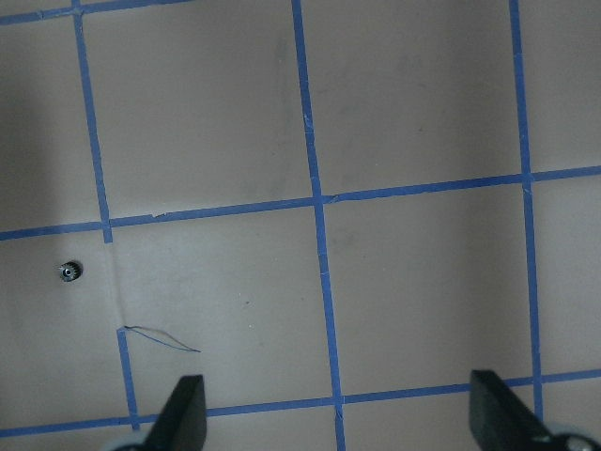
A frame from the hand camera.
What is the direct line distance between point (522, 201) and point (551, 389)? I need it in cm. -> 22.9 cm
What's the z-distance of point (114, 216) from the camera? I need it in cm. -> 50.3 cm
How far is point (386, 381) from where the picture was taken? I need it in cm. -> 52.0 cm
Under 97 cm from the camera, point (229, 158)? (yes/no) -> yes
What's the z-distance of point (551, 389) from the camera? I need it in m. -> 0.519 m
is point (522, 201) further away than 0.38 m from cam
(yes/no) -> yes
